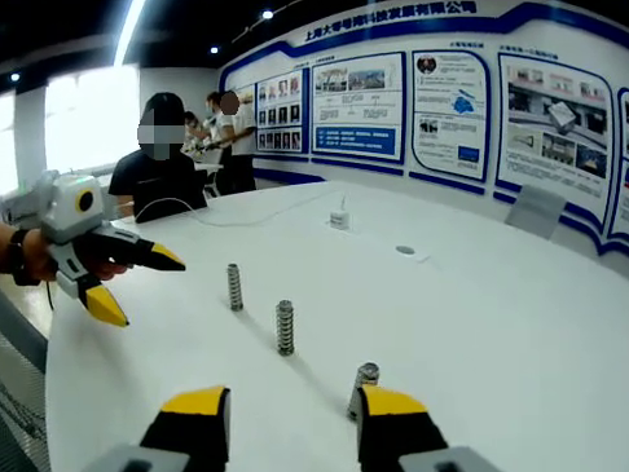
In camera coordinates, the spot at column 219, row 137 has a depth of 265 cm.
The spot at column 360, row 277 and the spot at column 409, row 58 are 236 cm apart.
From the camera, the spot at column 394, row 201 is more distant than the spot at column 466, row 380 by 77 cm.
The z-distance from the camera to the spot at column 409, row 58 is 193 cm.
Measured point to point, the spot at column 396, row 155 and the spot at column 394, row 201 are 156 cm apart.
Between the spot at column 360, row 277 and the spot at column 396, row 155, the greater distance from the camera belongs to the spot at column 396, row 155.
